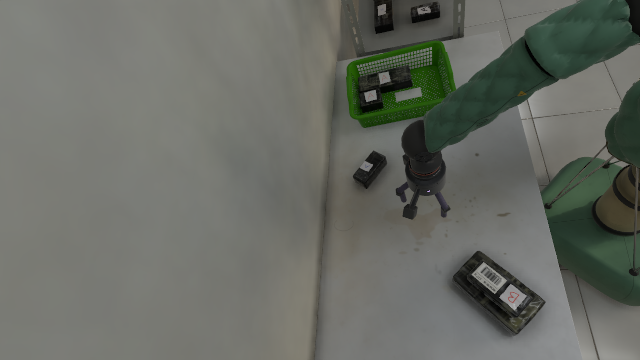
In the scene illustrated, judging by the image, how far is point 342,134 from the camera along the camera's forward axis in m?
1.224

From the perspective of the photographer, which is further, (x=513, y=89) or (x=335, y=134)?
(x=335, y=134)

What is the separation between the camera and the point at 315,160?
1.059 meters

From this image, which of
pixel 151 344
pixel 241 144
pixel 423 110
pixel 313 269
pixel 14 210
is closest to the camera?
pixel 14 210

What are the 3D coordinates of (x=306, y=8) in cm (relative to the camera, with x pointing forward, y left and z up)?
(110.1, 4.3, 54.4)

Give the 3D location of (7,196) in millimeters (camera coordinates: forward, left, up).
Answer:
(281, 254, -13)

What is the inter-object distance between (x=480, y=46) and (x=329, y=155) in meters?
0.660

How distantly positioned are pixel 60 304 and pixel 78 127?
16.7cm

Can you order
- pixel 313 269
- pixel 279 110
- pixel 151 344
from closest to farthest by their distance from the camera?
pixel 151 344, pixel 279 110, pixel 313 269

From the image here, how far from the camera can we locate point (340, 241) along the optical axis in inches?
40.61

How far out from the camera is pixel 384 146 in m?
1.146

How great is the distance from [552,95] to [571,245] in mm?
932

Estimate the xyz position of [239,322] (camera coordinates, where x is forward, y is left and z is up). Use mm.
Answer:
(588, 137, -242)

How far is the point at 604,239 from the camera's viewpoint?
130.6 centimetres

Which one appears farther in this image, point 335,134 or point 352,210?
point 335,134

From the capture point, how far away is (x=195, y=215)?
1.648 ft

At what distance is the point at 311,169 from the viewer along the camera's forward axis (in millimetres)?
1016

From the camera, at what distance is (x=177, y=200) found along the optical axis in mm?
469

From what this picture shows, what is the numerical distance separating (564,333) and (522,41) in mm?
666

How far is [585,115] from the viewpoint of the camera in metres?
1.764

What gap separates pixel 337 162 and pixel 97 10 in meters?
0.860

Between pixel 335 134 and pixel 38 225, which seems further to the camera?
pixel 335 134

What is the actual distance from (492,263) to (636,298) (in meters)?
0.861
